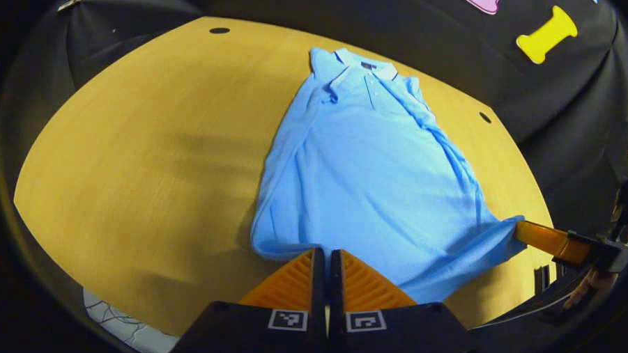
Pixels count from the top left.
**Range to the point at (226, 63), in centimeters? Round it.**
34 cm

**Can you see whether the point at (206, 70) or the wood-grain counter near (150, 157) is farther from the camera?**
The point at (206, 70)

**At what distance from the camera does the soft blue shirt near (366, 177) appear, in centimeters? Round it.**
27 cm

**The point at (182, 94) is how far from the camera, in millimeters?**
273 mm

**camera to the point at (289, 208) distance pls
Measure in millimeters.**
221 mm

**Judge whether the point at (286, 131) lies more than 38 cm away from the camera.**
No

